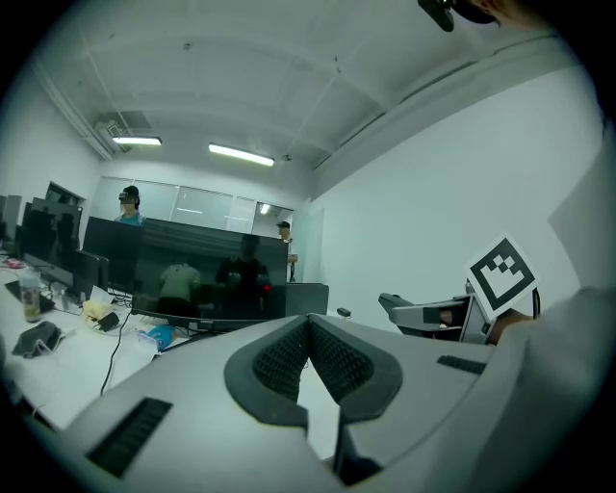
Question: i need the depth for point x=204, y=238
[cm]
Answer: 53.1 cm

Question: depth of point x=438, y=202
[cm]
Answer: 115.3 cm

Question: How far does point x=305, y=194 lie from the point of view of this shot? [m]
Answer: 4.277 m

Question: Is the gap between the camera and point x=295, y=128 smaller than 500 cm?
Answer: yes

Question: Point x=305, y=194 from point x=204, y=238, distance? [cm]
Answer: 405.8 cm

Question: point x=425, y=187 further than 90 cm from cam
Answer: yes

